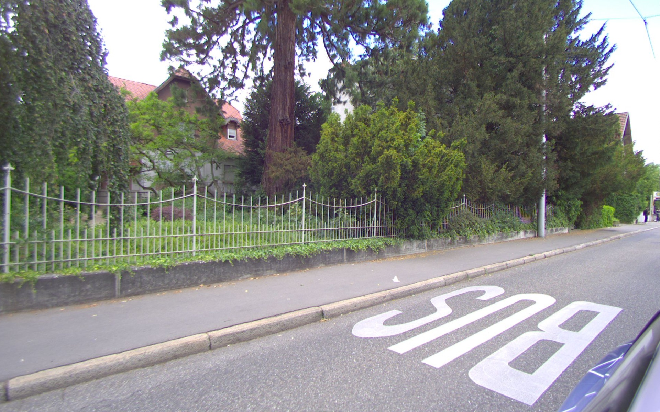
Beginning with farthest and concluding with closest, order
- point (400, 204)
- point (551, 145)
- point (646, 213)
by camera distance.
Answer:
point (646, 213), point (551, 145), point (400, 204)

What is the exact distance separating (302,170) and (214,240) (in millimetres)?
8007

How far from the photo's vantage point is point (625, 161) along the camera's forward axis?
19.2 m

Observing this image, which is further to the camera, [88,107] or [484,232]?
[484,232]

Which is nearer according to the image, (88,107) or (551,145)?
(88,107)

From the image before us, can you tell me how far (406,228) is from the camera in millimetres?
9408

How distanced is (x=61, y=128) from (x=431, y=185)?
796 centimetres

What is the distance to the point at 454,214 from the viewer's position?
11.1 m

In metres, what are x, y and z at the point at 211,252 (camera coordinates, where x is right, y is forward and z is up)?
(-1.98, 5.91, -0.84)

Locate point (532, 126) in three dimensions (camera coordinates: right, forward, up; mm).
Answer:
(7915, 13073, 2779)

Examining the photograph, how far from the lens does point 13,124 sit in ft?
25.3

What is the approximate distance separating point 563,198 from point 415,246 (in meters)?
12.9

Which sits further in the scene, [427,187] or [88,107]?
[427,187]

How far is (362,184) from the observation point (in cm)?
912

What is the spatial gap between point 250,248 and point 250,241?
0.42 metres

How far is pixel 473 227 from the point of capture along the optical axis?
38.3 ft

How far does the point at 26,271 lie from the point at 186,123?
20.3 metres

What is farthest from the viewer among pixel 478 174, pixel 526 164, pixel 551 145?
pixel 551 145

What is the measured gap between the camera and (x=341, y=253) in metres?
7.53

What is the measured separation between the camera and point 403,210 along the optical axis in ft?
29.7

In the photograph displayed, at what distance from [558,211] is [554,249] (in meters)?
8.02

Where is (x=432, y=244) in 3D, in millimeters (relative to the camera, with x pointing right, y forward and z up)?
(3091, 9851, -1187)

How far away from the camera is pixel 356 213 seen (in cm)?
825
